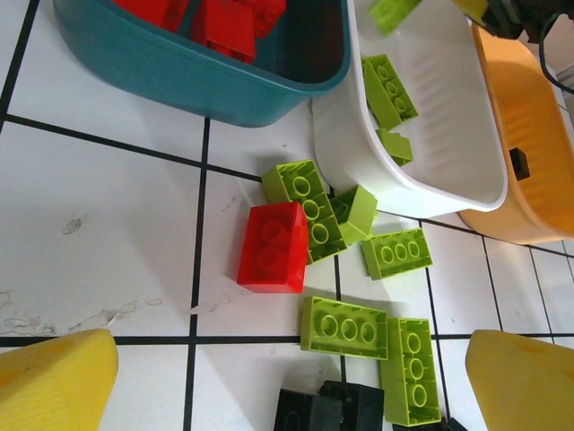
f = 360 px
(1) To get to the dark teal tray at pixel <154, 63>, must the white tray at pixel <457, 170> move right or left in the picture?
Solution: Left.
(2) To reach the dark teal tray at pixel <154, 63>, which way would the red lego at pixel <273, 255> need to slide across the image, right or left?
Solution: Left.
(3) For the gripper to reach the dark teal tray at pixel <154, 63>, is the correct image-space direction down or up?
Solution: Up.
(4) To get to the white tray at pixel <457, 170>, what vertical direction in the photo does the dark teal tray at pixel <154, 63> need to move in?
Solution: Down.
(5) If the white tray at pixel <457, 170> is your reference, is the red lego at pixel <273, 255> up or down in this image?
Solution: Down.
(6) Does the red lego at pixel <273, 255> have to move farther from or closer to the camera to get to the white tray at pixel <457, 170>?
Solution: Farther.
